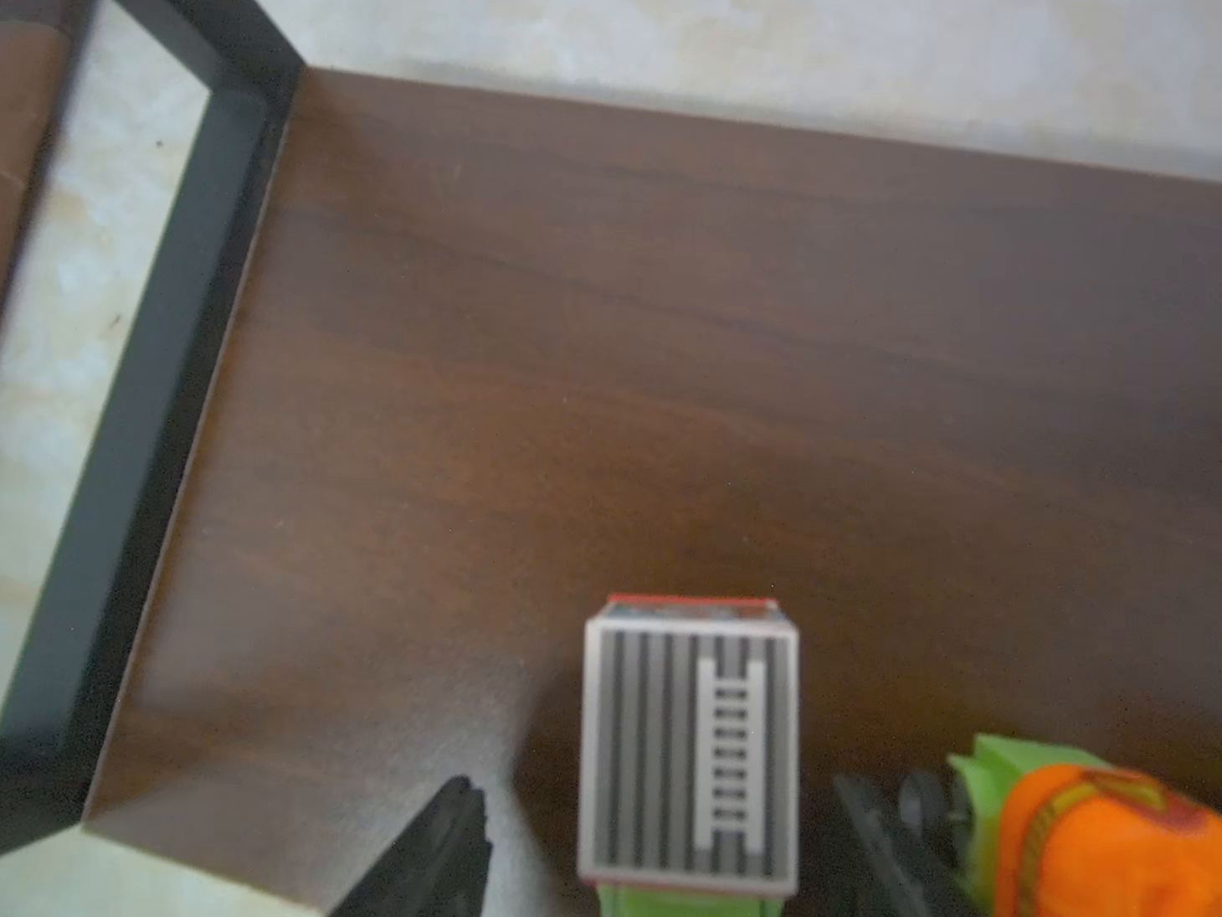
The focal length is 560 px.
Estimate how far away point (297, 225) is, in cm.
12.7
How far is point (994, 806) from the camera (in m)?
0.083
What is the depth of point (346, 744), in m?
0.108
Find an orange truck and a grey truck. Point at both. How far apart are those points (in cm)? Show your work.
Orange truck: at (1127, 845), depth ≈ 6.4 cm
Grey truck: at (688, 749), depth ≈ 6.9 cm
Difference across the image ≈ 5.1 cm
Depth difference = 6.9 - 6.4 = 0.5 cm
Straight-line distance = sqrt(difference across the image^2 + depth difference^2) = sqrt(5.1^2 + 0.5^2) = 5.1 cm
